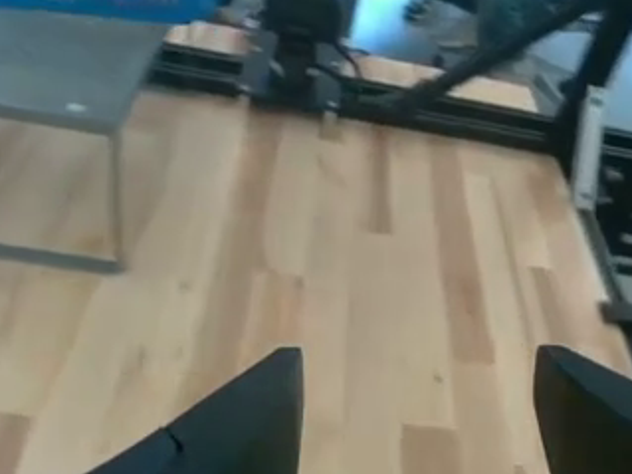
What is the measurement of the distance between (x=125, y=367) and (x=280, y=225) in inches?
8.56

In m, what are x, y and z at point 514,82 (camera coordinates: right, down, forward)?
(0.304, -0.237, 0.969)

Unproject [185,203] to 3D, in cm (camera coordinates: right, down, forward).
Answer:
(-12.9, -3.3, 65.4)

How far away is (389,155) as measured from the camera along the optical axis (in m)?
0.774

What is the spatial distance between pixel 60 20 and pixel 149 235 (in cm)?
19.7

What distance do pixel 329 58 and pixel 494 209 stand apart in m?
0.275

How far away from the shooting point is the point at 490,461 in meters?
0.482

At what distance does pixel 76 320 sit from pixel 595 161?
0.603 metres

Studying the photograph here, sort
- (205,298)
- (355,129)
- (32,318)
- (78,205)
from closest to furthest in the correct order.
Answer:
(32,318)
(205,298)
(78,205)
(355,129)

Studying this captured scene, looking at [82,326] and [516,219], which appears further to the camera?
[516,219]

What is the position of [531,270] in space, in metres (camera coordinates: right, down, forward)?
(0.228, 0.035, 0.659)

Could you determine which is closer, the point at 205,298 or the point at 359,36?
the point at 205,298

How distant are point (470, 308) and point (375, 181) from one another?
200 millimetres

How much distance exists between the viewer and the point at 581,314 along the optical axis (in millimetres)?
621

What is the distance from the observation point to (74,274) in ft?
1.847

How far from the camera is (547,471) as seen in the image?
481 millimetres

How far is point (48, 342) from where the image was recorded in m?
0.507

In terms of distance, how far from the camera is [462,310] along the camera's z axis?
0.599 metres

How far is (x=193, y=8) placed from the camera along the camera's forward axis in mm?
378

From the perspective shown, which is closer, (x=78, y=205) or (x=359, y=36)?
(x=78, y=205)

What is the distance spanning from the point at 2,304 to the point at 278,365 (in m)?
0.498

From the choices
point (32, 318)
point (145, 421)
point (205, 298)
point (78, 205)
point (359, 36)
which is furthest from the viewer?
point (359, 36)

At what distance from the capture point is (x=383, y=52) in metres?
2.755
